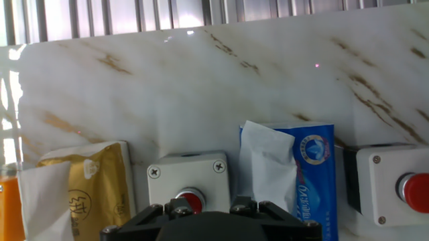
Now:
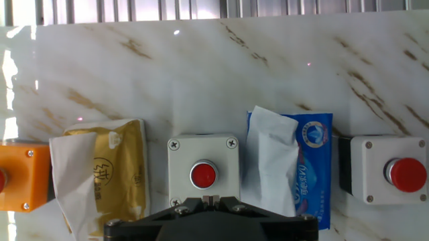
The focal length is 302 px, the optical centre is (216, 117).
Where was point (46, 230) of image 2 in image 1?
out of view
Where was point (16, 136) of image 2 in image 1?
out of view
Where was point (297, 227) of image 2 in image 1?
on the gripper
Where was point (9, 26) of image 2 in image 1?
out of view
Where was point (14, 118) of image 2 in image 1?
out of view
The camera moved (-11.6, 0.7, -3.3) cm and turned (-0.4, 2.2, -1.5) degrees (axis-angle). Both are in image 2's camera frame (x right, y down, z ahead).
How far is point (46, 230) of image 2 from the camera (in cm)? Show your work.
Same point in image 1: out of view, so can't triangulate
Depth ≈ 38.7 cm
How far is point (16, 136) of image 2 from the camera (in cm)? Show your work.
Same point in image 1: out of view, so can't triangulate
Depth ≈ 38.5 cm
